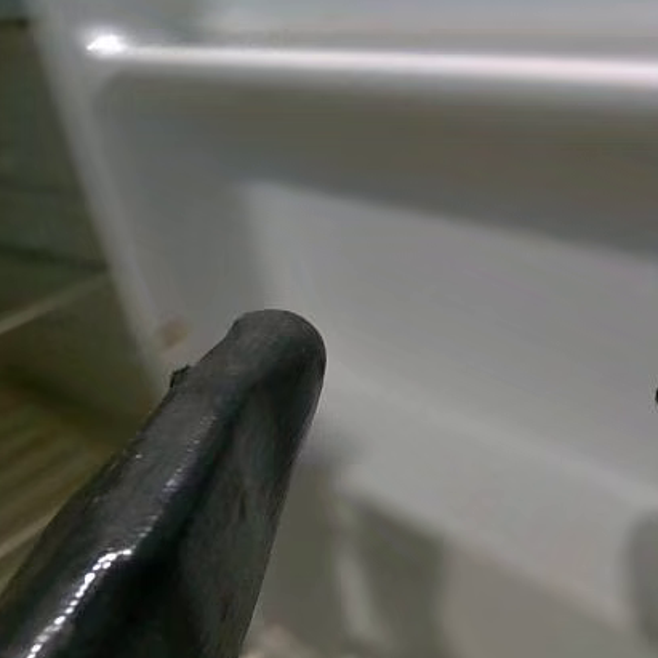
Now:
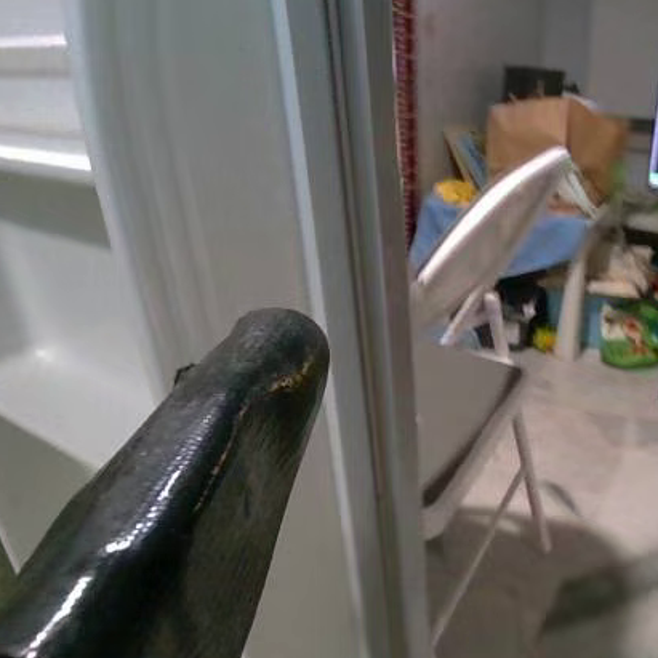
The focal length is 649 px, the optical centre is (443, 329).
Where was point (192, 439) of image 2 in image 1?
on the gripper
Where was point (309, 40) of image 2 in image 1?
out of view
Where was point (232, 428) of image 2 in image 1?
on the gripper
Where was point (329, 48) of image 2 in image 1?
out of view
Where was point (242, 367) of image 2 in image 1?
on the gripper
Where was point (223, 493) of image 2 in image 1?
on the gripper
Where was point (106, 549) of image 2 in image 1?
on the gripper
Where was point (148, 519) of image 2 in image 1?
on the gripper
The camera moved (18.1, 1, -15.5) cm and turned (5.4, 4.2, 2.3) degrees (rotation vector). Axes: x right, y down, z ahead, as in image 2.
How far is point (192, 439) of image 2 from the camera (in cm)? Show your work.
Same point in image 1: it moves with the camera, so can't triangulate
Estimated depth ≈ 6.6 cm
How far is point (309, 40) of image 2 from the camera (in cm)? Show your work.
Same point in image 1: out of view, so can't triangulate
Estimated depth ≈ 26.6 cm
